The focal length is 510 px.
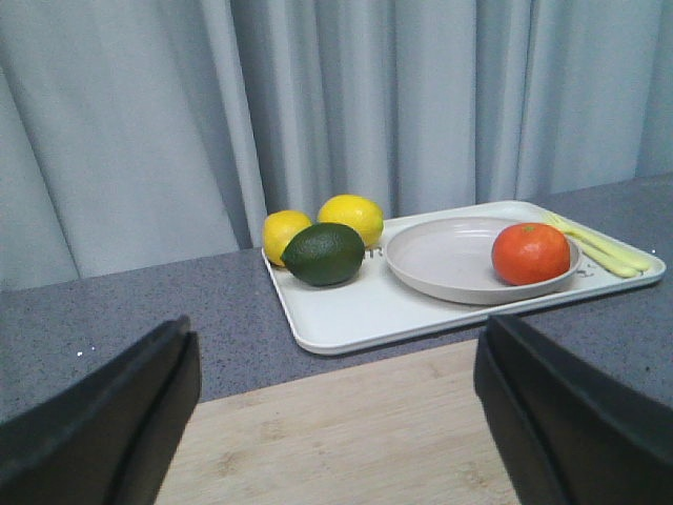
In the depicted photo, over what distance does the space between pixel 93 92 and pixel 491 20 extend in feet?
1.689

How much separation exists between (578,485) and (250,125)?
0.607 metres

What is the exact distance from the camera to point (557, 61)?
2.432ft

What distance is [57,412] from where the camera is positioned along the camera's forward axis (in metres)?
0.072

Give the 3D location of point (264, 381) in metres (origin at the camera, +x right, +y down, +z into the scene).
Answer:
(-0.057, 0.119, 0.404)

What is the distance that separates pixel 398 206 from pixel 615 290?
33.8 centimetres

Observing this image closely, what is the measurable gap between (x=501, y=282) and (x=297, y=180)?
0.299 meters

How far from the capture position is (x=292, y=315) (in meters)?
0.492

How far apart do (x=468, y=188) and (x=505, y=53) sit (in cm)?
19.2

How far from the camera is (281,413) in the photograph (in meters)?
0.343

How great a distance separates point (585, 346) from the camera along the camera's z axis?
41.8 centimetres

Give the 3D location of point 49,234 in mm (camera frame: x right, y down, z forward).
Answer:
(-332, 6, 600)

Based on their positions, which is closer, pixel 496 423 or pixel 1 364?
pixel 496 423

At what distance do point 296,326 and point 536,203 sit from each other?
0.462 m

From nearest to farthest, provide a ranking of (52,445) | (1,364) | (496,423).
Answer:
(52,445) < (496,423) < (1,364)

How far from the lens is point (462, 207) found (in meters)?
0.722

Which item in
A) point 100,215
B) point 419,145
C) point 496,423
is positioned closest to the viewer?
point 496,423

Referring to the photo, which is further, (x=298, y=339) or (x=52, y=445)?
(x=298, y=339)

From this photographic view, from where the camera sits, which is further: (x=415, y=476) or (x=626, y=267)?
(x=626, y=267)

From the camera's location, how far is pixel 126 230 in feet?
2.066

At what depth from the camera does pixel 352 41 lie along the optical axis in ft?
2.137

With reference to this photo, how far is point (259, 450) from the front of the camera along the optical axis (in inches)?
12.37

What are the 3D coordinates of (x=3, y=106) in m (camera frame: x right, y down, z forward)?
(-0.349, -0.128, 0.543)
